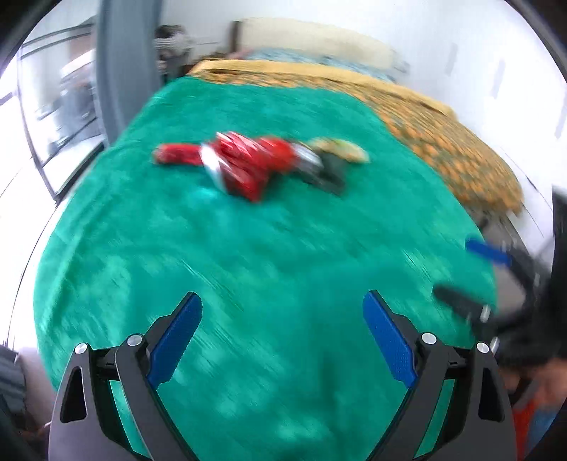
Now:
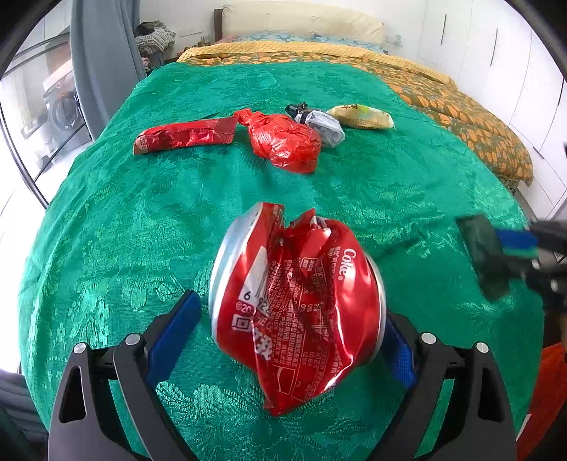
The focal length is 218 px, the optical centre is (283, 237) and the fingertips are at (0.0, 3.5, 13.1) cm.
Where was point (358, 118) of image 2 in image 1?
[335, 152]
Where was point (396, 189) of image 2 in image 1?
[352, 215]
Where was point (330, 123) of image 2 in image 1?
[308, 157]
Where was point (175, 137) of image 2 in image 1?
[188, 155]
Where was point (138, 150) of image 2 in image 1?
[157, 161]
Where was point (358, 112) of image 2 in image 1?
[336, 147]
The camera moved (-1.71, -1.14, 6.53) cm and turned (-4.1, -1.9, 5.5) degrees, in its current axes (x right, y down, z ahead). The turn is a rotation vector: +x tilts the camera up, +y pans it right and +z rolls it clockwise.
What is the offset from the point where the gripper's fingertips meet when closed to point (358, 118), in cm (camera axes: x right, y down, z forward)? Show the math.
Match in image 1: (335, 152)
Lens distortion: too large to triangulate
Estimated depth ≈ 23.6 cm
Right of the camera ≈ 9.6 cm
Down from the camera ≈ -15.2 cm
Offset = (right, down, depth) − fingertips = (9.6, -15.2, 23.6) − (0.0, 3.5, 13.1) = (9.6, -18.7, 10.5) cm
Between the fingers? no
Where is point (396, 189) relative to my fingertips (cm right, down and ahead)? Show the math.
Match in image 1: (352, 215)
Lens distortion: too large to triangulate
Estimated depth ≈ 17.5 cm
Right of the camera ≈ 10.3 cm
Down from the camera ≈ -4.3 cm
Offset = (right, down, depth) − fingertips = (10.3, -4.3, 17.5) − (0.0, 3.5, 13.1) = (10.3, -7.8, 4.4) cm
Between the fingers? no
